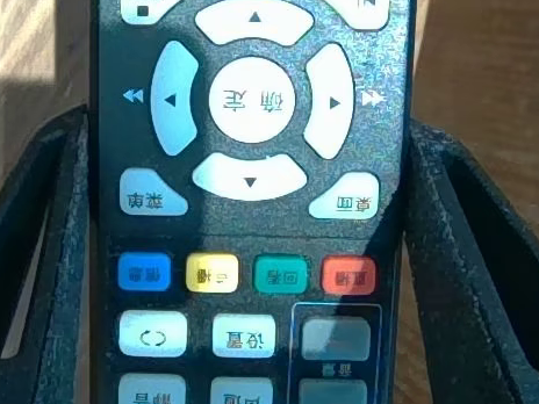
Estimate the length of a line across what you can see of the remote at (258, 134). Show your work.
Real size ≈ 4.4 cm
Edge pixels: (92, 133), (404, 135)
Size in the image = √((404 - 92)² + (135 - 133)²) = 312 px
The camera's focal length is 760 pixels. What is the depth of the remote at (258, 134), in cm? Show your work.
Distance = focal length × real size / size in the image = 760 × 4.4 / 312 = 10.7 cm
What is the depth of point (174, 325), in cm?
11.0
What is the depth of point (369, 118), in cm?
10.6
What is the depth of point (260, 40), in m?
0.105
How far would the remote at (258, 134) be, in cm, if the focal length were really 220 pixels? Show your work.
Distance = focal length × real size / size in the image = 220 × 4.4 / 312 = 3.1 cm
